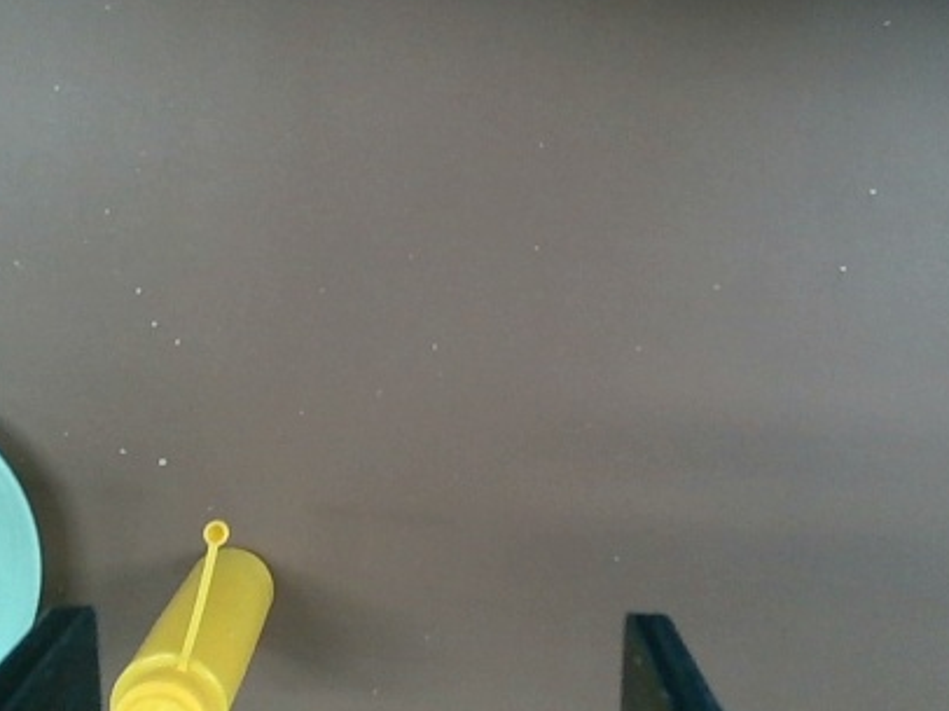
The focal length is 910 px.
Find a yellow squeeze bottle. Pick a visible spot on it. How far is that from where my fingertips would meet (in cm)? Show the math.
Where the fingertips would meet: at (369, 632), depth ~ 16.4 cm
Yellow squeeze bottle: at (176, 686), depth ~ 37.5 cm
Forward = object depth - fingertip depth = 37.5 - 16.4 = 21.1 cm
Right of the fingertips ~ -9.4 cm
Down from the fingertips ~ 10.0 cm
Straight-line distance = sqrt(forward**2 + right**2 + down**2) = sqrt(21.1**2 + (-9.4)**2 + 10.0**2) = 25.2 cm
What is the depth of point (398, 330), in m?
0.501
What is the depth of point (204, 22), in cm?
48.9
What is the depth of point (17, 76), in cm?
48.8
